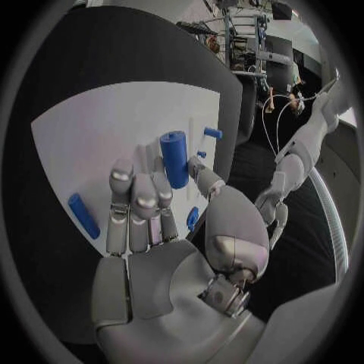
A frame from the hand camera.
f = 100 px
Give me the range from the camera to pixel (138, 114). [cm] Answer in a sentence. It's roughly 11.2 cm from the lens.
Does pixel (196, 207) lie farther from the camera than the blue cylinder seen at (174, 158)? yes
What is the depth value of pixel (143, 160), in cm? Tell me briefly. Roughly 13.9 cm.
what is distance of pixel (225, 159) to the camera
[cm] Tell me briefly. Estimated at 51.2 cm.
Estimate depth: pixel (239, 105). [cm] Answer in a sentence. I'd say 46.6 cm.
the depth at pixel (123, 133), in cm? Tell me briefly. 10.5 cm, roughly.
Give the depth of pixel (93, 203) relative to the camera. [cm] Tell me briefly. 9.8 cm from the camera.
